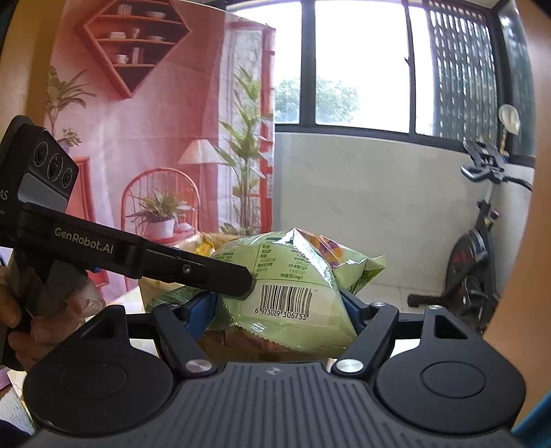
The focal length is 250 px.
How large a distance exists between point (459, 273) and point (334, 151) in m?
1.01

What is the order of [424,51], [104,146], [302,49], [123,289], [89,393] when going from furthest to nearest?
[302,49], [424,51], [123,289], [104,146], [89,393]

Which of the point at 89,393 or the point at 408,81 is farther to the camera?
the point at 408,81

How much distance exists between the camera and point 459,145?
119.1cm

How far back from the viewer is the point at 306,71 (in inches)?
57.71

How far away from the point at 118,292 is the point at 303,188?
1216 mm

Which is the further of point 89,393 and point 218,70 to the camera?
point 218,70

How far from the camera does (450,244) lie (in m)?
1.32

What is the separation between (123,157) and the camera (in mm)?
887

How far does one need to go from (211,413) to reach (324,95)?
5.744 ft

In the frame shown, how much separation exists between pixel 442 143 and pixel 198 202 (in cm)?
143.4

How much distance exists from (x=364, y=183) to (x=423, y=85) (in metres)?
0.77

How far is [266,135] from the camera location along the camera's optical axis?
1.36 m

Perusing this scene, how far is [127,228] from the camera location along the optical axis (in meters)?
0.97

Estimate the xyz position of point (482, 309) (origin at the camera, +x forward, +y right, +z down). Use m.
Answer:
(0.731, 0.833, 0.313)

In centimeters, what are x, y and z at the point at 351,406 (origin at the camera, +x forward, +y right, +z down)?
(4.2, 1.6, 3.6)

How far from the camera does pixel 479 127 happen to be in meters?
1.11

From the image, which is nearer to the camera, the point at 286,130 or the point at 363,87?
the point at 363,87

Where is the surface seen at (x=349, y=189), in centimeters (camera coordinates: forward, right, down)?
(150.4, 46.5, -25.1)

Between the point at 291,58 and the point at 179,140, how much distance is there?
1.05 m

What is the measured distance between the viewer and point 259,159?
1.37 metres

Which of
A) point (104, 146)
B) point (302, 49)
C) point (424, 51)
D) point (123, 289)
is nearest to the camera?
point (104, 146)
